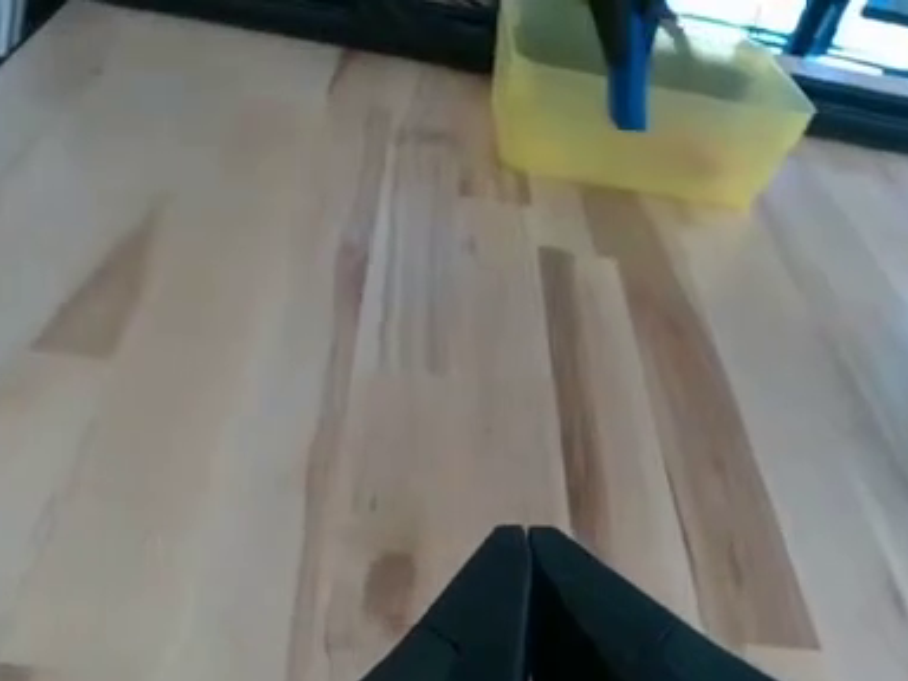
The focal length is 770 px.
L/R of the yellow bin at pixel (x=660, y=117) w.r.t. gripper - right
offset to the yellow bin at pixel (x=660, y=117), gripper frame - 103 mm right / 69 mm up / 378 mm forward
